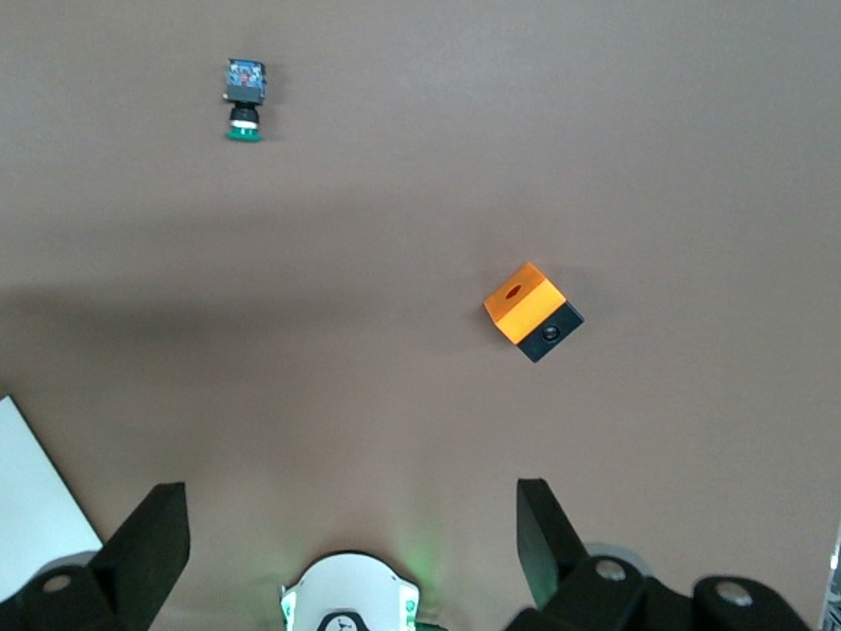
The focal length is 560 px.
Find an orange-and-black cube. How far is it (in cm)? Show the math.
Pixel: (529, 308)
Endpoints: (505, 283), (558, 342)
Size in pixels = √((558 - 505)² + (342 - 283)²) = 79 px
Physical size ≈ 8.9 cm
Depth = focal length · physical size / size in pixels = 560 · 8.9 / 79 = 63.1 cm
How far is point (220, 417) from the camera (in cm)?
70.0
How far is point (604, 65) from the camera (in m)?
0.59
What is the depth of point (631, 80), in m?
0.59
